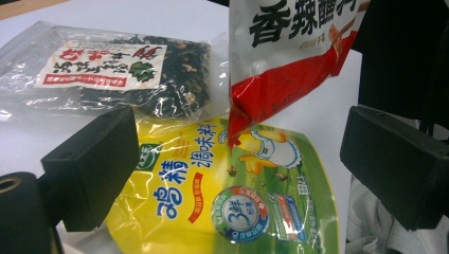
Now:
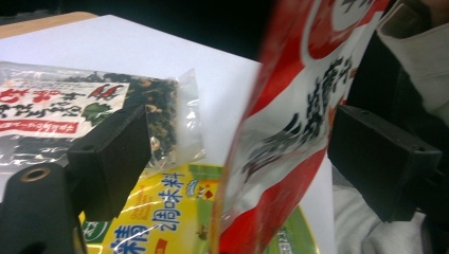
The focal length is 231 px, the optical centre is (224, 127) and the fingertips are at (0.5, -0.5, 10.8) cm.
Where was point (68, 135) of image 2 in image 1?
[119, 88]
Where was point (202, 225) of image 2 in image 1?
[232, 166]
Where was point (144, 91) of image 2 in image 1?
[180, 52]
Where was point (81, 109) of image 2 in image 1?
[127, 67]
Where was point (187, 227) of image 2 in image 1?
[219, 165]
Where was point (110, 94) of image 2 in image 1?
[151, 54]
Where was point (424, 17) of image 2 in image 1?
out of view
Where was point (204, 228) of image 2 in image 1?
[233, 167]
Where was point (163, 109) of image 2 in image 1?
[198, 69]
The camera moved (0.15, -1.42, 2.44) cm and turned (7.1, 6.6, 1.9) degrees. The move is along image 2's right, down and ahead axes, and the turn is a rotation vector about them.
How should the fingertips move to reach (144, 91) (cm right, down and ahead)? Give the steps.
Same point in image 1: (180, 52)
Lens distortion: small
With the camera's turn undone = (180, 52) rotated by (-7.1, -6.6, -1.9) degrees = (152, 83)
Shift in x = 152 - 144 = 8 px, too small to triangulate
Depth by eye ≈ 26.8 cm
Right of the camera = (x - centre x) * depth / focal length = (144 - 224) * 26.8 / 231 = -9.3 cm
Down from the camera = (y - centre y) * depth / focal length = (91 - 127) * 26.8 / 231 = -4.2 cm
Offset = (right, down, depth) - fingertips = (-9.3, -4.2, 26.8) - (0.5, -0.5, 10.8) = (-9.8, -3.7, 16.0) cm
Between the fingers? no
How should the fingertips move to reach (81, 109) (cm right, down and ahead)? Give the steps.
Same point in image 1: (127, 67)
Lens distortion: small, but there's too little parallax to triangulate reliably
Depth by eye ≈ 21.9 cm
Right of the camera ≈ -13.8 cm
Down from the camera ≈ -1.7 cm
Offset = (right, down, depth) - fingertips = (-13.8, -1.7, 21.9) - (0.5, -0.5, 10.8) = (-14.3, -1.2, 11.1) cm
Between the fingers? no
